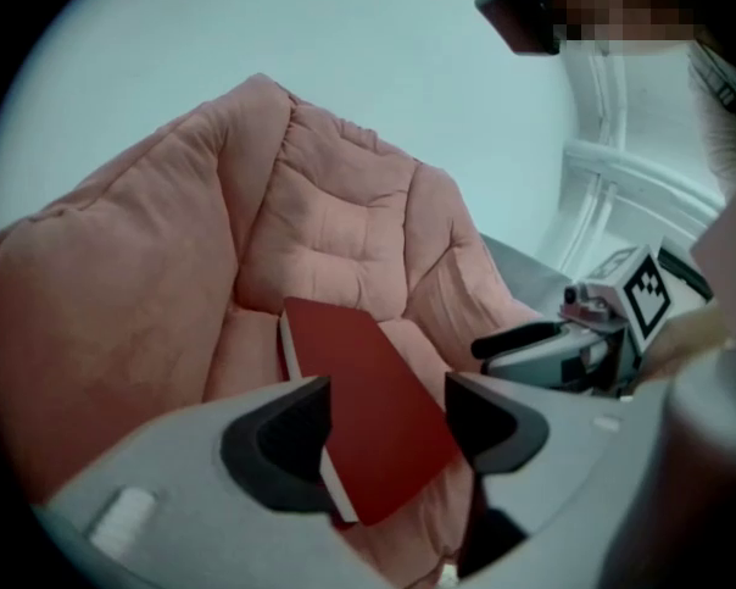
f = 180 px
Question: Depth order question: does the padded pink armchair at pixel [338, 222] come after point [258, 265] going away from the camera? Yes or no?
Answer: yes

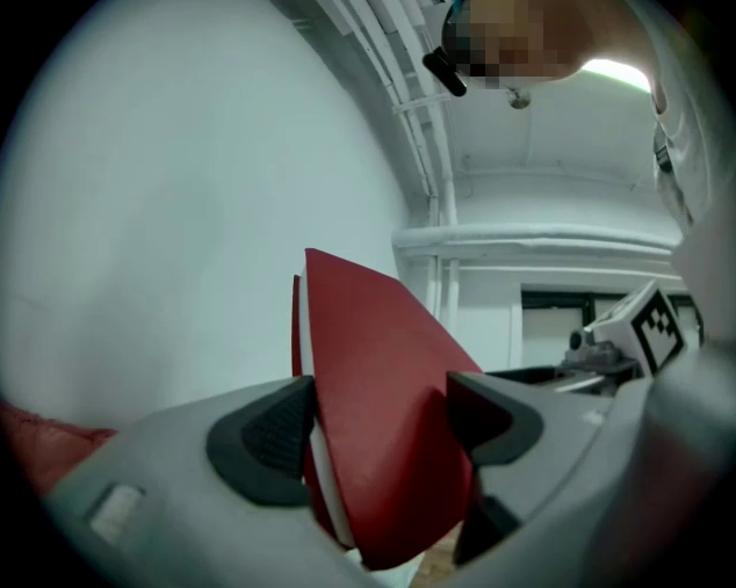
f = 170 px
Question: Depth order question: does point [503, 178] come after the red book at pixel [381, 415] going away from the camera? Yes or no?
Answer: yes

